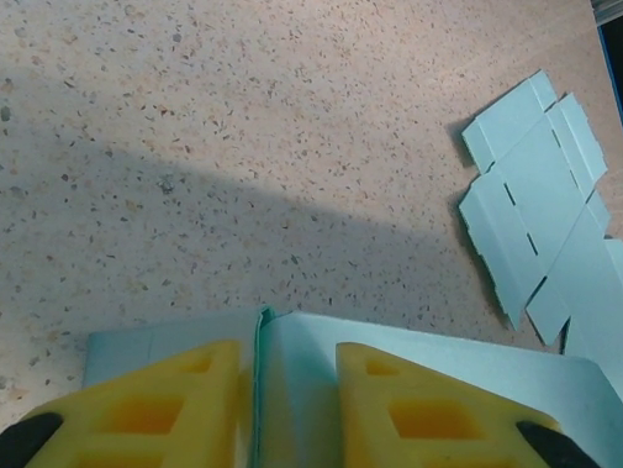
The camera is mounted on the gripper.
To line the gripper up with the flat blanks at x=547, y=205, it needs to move 228 mm right.
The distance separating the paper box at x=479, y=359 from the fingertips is 63 mm.
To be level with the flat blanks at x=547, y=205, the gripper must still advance 306 mm.
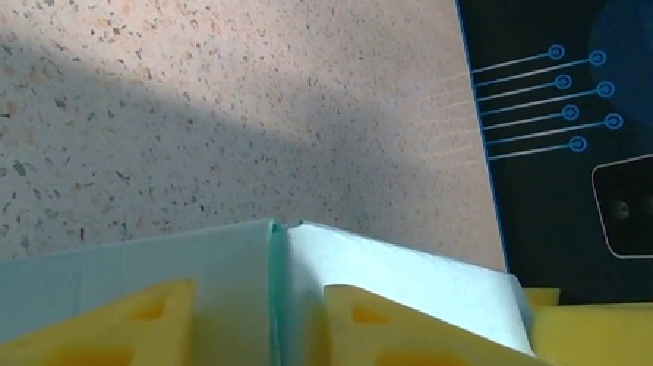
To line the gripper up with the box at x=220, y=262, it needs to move 6 mm left.
